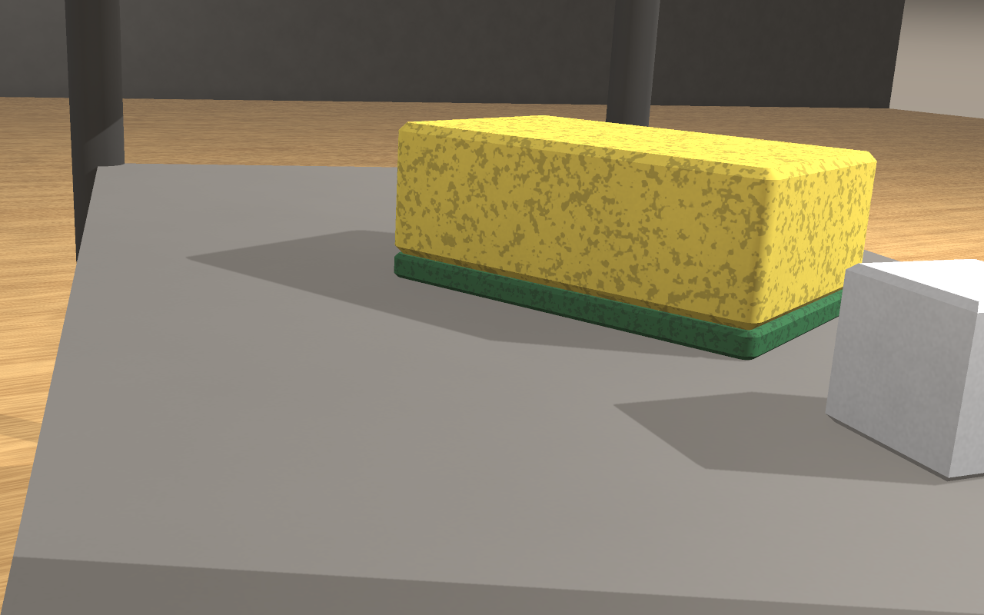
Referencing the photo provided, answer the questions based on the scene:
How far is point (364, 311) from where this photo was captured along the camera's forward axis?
0.767ft

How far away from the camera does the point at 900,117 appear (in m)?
4.569

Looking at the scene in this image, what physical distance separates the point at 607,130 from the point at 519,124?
0.074ft

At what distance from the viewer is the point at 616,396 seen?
0.617 ft

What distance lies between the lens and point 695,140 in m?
0.254

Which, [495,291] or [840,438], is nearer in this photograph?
[840,438]

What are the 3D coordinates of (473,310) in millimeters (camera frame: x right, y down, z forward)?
(-4, 1, 240)

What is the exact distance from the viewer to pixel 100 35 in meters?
0.413

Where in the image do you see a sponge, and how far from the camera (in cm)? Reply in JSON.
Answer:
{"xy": [634, 225], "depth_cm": 22.2}

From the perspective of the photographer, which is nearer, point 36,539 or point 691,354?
point 36,539

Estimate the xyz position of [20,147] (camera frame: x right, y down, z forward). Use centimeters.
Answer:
(-90.0, -30.6, 202.9)

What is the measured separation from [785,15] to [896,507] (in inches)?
192.60

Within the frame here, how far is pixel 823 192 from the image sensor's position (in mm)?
225

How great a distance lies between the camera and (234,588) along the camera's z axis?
4.64 inches

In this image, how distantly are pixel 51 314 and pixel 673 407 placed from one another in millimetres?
873

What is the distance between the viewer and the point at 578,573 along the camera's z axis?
0.411 ft

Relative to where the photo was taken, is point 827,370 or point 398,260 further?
point 398,260

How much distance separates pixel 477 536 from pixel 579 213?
111mm
